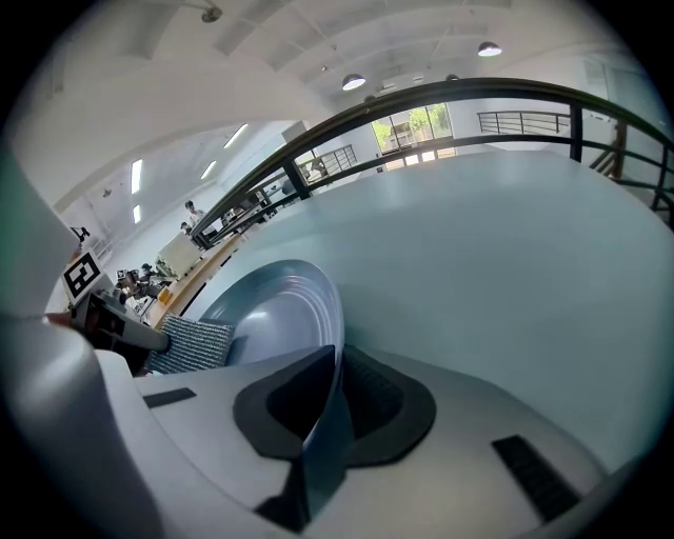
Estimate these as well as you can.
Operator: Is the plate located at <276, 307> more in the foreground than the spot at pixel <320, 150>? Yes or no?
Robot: Yes
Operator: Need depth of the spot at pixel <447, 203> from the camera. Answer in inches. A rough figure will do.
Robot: About 9 in
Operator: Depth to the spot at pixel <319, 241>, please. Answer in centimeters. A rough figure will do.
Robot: About 29 cm
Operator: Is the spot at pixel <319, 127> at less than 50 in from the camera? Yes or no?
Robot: Yes
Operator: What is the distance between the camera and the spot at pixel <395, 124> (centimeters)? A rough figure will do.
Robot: About 439 cm
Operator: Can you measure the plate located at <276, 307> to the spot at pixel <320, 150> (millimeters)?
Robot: About 5705 mm
